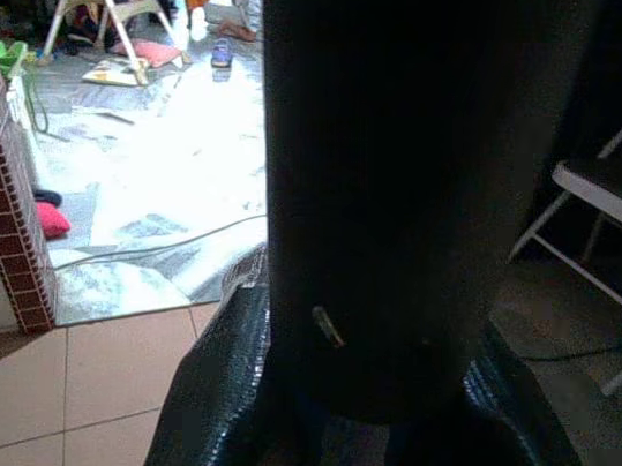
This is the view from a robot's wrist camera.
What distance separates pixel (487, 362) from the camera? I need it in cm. approx. 6.4 cm
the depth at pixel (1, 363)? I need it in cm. approx. 97.9 cm
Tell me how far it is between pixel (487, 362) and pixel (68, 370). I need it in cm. approx. 110.8 cm
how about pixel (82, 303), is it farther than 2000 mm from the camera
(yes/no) no
